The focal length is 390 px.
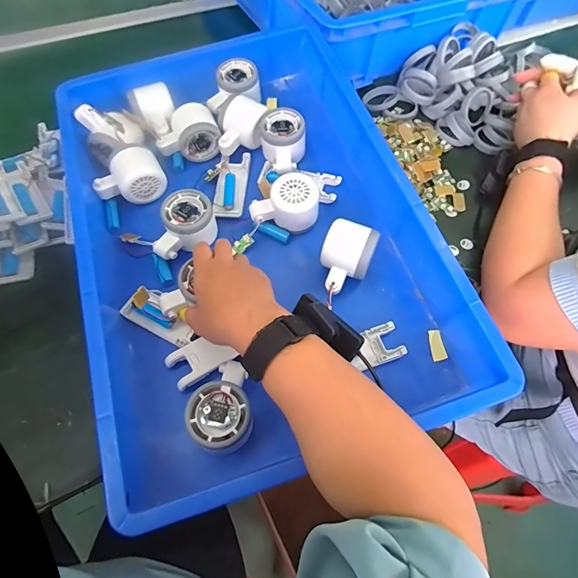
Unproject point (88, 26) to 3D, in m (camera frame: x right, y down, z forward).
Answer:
(-0.368, -0.481, 0.706)

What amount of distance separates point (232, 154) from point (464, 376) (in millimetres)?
398

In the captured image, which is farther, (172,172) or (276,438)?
(172,172)

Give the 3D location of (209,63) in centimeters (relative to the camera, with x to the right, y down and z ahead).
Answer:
(-11.3, -32.1, 54.9)

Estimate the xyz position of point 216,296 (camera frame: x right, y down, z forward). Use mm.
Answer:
(-67, 7, 354)

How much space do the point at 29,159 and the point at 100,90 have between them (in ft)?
0.441

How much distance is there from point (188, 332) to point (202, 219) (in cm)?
12.9

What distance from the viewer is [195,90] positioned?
572 mm

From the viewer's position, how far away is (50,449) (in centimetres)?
36.9

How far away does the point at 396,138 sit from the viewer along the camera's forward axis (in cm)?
58.1

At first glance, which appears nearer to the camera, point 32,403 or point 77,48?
point 32,403

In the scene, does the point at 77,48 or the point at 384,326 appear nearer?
the point at 384,326

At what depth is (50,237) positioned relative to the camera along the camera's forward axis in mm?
477

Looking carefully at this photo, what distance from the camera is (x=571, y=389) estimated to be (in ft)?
1.647

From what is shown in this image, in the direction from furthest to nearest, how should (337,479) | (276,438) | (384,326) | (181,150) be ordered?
1. (181,150)
2. (384,326)
3. (276,438)
4. (337,479)

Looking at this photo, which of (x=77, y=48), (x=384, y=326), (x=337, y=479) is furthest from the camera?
(x=77, y=48)

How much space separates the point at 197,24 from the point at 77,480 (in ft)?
2.748

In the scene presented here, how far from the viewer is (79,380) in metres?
0.408

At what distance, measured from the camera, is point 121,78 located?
1.734 ft

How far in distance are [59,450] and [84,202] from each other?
0.273 m

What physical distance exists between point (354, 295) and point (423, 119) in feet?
1.199

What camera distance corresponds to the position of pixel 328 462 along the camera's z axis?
27.0cm

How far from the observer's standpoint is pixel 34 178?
0.492m
